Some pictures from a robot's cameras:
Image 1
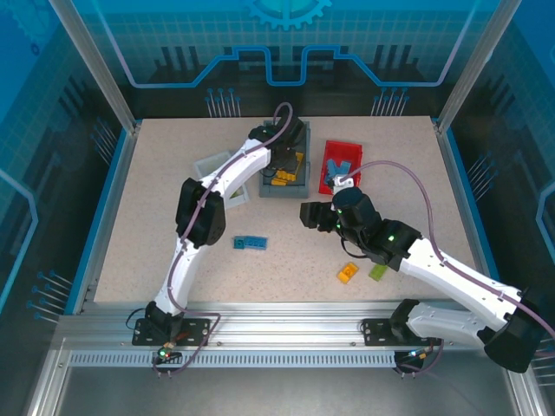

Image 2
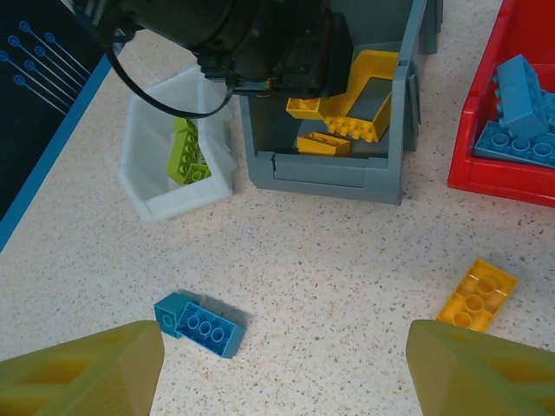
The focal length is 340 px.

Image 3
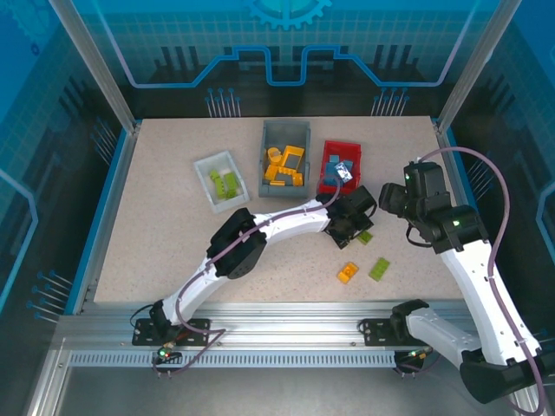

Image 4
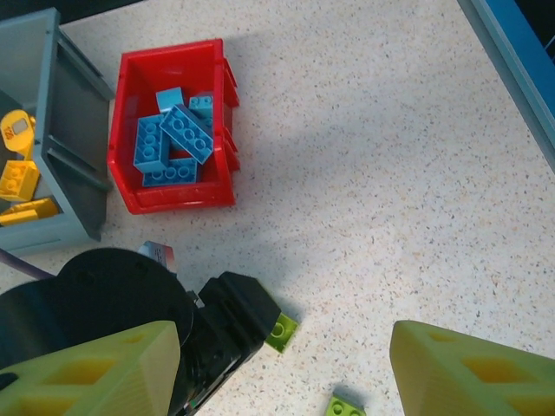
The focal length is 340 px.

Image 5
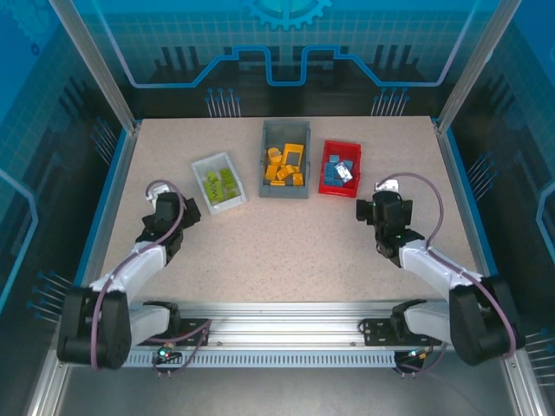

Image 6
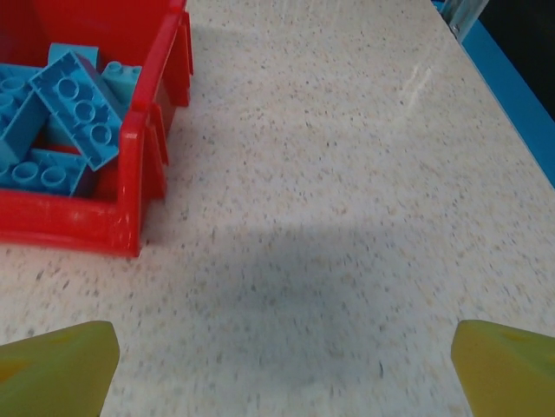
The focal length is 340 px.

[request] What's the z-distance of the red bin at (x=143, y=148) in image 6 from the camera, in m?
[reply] 0.162
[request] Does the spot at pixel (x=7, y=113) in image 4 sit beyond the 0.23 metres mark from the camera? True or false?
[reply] True.
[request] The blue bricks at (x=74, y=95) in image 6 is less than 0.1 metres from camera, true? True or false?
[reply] False.
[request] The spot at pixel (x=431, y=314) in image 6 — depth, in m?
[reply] 0.217
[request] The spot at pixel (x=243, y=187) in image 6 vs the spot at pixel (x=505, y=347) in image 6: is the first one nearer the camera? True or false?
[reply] False.
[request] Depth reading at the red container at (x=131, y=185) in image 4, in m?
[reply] 0.360
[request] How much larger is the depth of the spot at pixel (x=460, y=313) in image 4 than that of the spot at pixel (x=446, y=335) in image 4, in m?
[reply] 0.244
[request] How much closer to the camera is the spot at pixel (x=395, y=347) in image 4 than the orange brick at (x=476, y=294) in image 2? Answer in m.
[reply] 0.164
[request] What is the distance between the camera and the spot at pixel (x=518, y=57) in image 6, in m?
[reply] 0.406
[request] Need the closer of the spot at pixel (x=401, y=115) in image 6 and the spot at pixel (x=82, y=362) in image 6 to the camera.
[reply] spot at pixel (x=82, y=362) in image 6
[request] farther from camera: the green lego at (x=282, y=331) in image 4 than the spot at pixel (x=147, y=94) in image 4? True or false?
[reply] False.
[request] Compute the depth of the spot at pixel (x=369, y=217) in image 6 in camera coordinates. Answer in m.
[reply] 0.249
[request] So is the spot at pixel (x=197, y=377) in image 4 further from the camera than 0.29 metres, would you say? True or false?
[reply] False.
